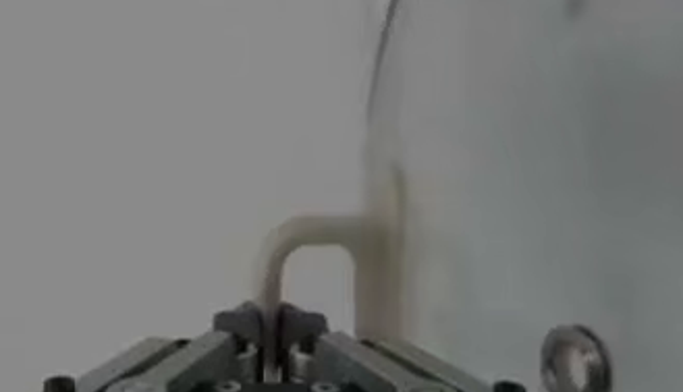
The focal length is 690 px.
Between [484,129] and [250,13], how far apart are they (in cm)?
22.9

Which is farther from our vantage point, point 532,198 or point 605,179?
point 532,198

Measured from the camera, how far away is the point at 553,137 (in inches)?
11.23

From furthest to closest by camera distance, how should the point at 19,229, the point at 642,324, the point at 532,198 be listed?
1. the point at 19,229
2. the point at 532,198
3. the point at 642,324

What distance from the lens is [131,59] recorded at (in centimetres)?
48.2

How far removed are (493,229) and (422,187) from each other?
3.92 inches

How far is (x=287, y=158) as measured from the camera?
51.1cm

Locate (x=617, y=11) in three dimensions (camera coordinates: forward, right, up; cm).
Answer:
(23.0, 8.6, 5.9)

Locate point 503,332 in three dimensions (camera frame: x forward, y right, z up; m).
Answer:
(0.362, 0.078, -0.067)

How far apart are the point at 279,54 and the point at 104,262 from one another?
0.201 metres

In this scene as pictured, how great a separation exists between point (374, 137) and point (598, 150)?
274mm

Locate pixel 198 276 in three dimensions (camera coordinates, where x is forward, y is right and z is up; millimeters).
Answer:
(503, -107, -60)

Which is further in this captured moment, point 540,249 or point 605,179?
point 540,249

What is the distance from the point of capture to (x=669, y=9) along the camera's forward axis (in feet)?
0.682

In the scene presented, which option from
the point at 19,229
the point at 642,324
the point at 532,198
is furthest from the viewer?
the point at 19,229

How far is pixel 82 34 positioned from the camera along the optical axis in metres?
0.472

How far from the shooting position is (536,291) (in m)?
0.320

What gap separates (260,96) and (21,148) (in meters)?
0.180

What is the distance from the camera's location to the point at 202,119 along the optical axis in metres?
0.496

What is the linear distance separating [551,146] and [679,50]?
0.271ft

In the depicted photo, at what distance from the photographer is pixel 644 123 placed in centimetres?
22.8

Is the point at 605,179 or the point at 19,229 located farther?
the point at 19,229

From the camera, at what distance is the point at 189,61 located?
19.36 inches
